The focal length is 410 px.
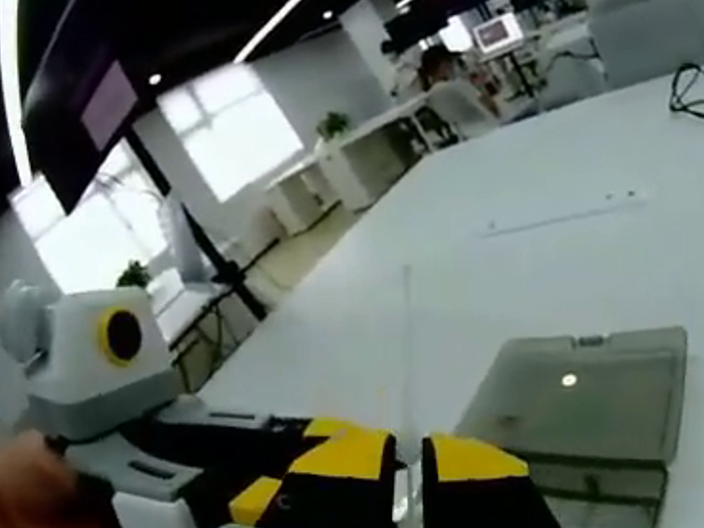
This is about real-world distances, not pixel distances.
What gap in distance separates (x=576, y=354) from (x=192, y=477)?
0.943 ft

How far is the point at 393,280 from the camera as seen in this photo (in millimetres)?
673

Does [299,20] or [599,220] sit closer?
[599,220]

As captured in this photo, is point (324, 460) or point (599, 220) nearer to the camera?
point (324, 460)

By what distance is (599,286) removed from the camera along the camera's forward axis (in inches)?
14.17

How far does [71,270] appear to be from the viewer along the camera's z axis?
13.055 ft

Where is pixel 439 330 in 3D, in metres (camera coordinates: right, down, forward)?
(0.104, 0.080, 0.477)

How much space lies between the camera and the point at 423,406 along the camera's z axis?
0.383 metres

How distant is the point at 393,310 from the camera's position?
1.923ft

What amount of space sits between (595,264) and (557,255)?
0.210ft

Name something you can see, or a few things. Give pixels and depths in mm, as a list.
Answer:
- divider (410, 352): 473 mm

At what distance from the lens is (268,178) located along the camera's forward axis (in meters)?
5.525

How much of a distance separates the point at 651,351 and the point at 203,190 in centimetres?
535.3

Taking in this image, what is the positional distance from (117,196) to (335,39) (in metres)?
4.286

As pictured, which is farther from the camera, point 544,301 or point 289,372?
point 289,372

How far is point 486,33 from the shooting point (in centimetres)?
241.6

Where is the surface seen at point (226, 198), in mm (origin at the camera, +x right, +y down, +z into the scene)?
(-1682, -860, 5178)

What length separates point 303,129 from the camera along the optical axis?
5.849m
